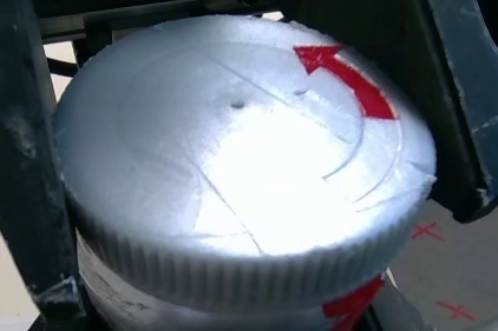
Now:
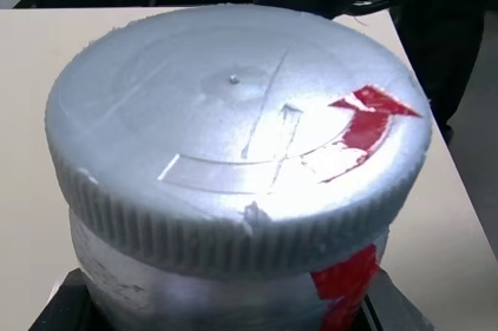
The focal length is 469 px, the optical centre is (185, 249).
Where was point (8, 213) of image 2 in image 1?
out of view
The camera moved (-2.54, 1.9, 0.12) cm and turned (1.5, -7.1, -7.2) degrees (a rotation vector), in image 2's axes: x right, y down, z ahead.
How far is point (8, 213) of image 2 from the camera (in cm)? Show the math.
In image 1: out of view, so can't triangulate
Estimated depth ≈ 35.1 cm
